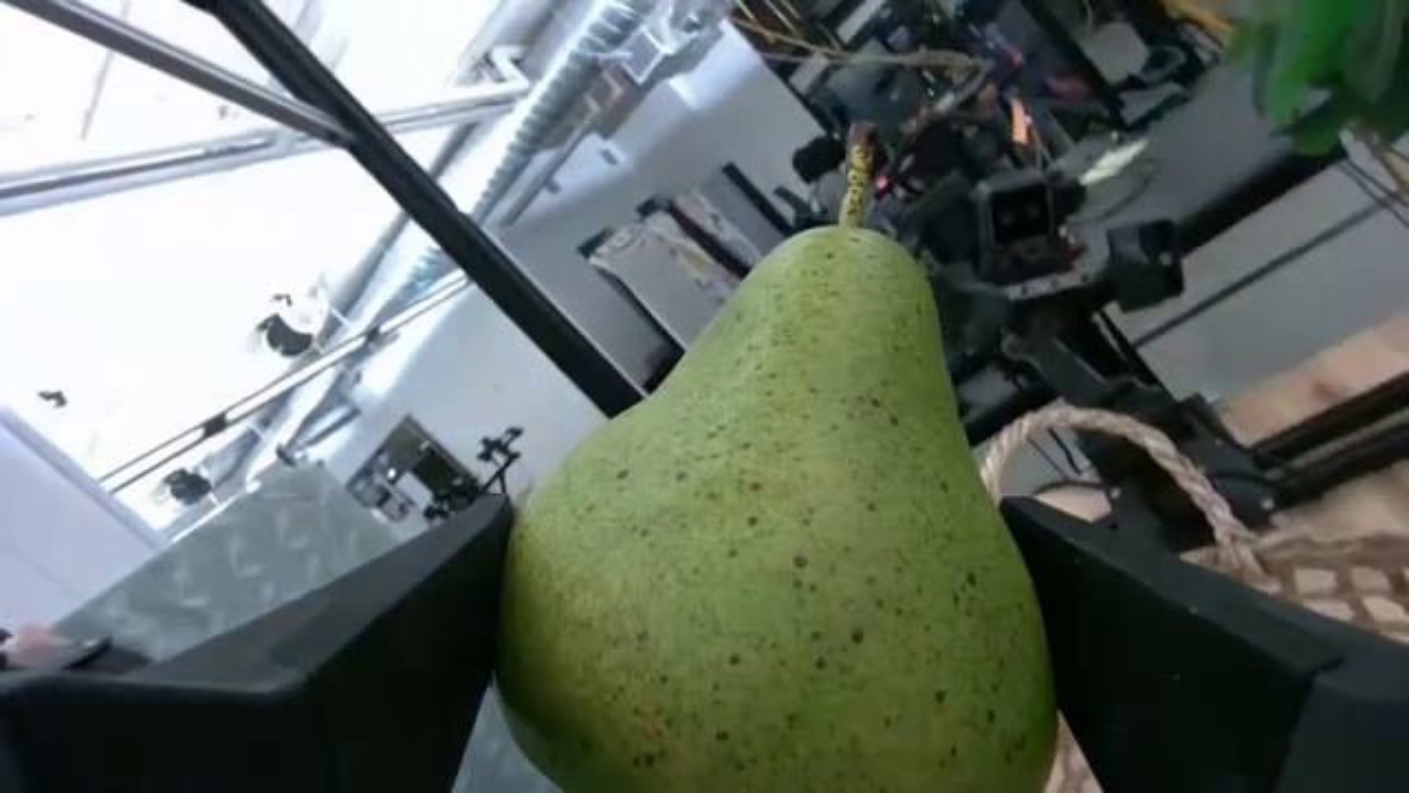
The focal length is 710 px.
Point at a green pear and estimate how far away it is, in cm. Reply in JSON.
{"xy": [771, 635], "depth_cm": 7.6}
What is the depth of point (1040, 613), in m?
0.091
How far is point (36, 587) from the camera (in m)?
2.070
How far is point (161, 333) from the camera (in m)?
3.699
